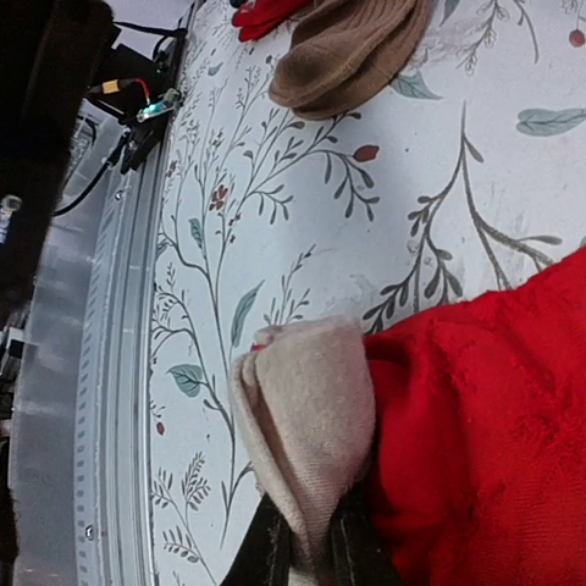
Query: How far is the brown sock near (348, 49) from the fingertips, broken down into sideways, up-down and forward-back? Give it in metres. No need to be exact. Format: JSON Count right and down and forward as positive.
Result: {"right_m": 0.02, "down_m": -0.11, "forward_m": 0.10}
